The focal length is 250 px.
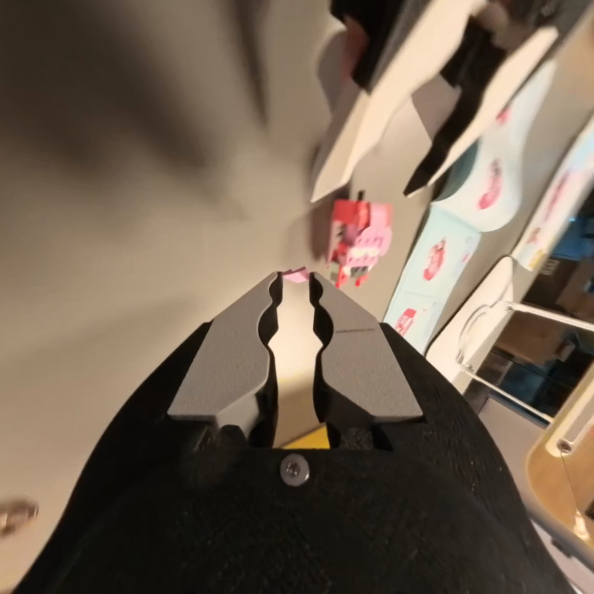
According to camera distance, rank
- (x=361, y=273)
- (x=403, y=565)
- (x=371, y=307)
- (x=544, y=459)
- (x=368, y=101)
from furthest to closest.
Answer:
(x=544, y=459) → (x=371, y=307) → (x=361, y=273) → (x=368, y=101) → (x=403, y=565)

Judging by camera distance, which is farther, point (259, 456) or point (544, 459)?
point (544, 459)

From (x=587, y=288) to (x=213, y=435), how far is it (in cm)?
336.3

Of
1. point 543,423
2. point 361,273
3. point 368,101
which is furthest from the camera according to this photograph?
point 543,423

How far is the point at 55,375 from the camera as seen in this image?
15.4 centimetres

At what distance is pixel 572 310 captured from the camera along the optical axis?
2.208 m

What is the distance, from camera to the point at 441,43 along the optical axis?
96 millimetres

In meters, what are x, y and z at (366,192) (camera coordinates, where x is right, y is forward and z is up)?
(0.062, 0.222, 0.093)

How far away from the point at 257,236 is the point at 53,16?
0.434 ft

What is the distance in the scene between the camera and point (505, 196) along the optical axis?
28.4 cm

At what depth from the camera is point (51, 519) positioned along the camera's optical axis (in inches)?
7.35

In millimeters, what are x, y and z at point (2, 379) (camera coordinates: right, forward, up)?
(-167, 142, -47)

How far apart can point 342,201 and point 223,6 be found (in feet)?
0.404

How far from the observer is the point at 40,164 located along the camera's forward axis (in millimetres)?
119

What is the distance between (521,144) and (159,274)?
1.413 feet

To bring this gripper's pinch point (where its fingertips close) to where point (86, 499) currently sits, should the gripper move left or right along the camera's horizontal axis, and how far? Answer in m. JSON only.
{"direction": "left", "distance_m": 0.042}

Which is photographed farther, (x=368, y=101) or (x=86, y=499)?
(x=368, y=101)

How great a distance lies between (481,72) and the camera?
127 millimetres

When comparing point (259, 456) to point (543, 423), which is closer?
point (259, 456)

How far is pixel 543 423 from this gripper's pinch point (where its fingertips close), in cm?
417.0

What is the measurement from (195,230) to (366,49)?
0.127m

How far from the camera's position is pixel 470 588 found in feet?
0.121

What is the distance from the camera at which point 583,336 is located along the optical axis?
314.5 centimetres

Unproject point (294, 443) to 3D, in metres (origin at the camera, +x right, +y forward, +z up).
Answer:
(-0.004, 0.297, -0.174)

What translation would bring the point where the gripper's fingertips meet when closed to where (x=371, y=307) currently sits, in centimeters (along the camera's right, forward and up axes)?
(8.6, 13.2, -2.5)

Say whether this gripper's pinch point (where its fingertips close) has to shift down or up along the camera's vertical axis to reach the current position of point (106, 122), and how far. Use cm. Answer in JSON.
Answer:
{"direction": "up", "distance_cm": 7.4}

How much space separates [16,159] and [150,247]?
0.210 feet
